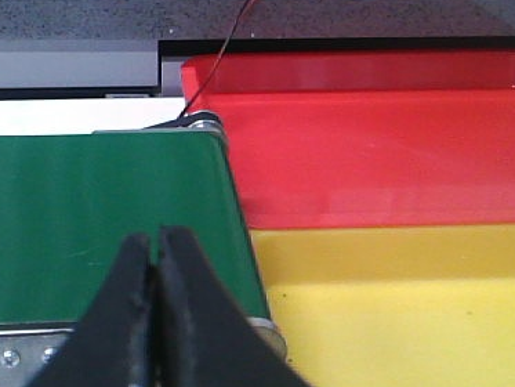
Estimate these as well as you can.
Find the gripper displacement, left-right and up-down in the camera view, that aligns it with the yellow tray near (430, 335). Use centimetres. 13.5 cm to the right, then 15.6 cm down
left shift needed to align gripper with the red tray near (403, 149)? no
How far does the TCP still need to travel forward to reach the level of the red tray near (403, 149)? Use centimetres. about 35.6 cm
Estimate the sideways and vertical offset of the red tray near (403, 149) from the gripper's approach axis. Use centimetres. 18.6 cm to the right, then 14.0 cm down
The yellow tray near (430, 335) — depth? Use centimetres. about 33.6 cm
